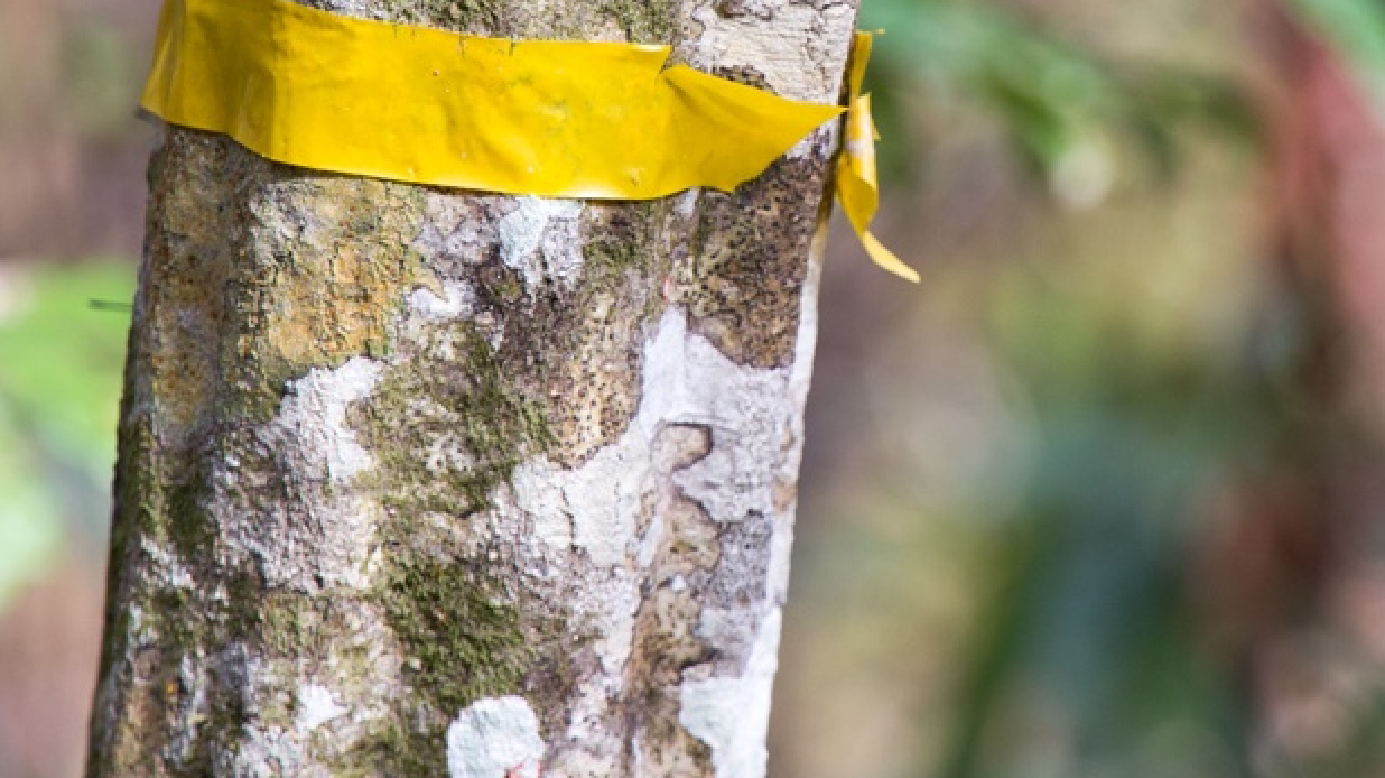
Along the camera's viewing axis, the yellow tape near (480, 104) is 39 cm out.
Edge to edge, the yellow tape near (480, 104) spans 2 cm.
